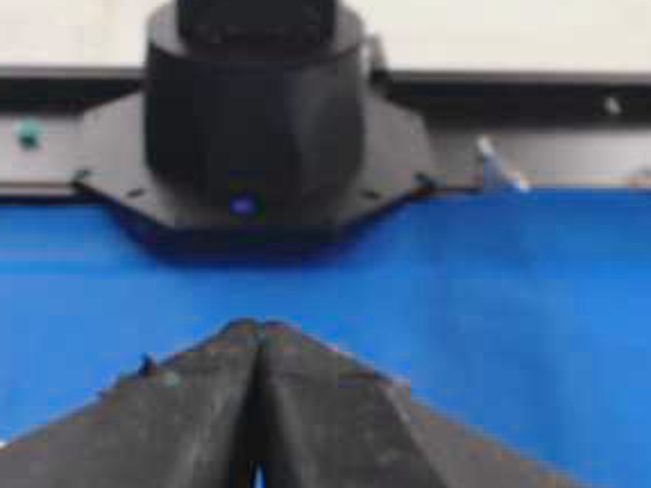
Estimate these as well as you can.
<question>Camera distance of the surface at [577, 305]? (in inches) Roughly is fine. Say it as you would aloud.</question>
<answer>twenty-nine inches</answer>
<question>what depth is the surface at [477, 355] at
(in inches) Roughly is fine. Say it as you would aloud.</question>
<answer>twenty-seven inches</answer>
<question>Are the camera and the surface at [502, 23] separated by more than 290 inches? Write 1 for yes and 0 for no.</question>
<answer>0</answer>
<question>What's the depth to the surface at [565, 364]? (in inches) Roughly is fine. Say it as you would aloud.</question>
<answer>twenty-seven inches</answer>
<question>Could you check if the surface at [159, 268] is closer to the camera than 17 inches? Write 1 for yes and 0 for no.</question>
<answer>0</answer>
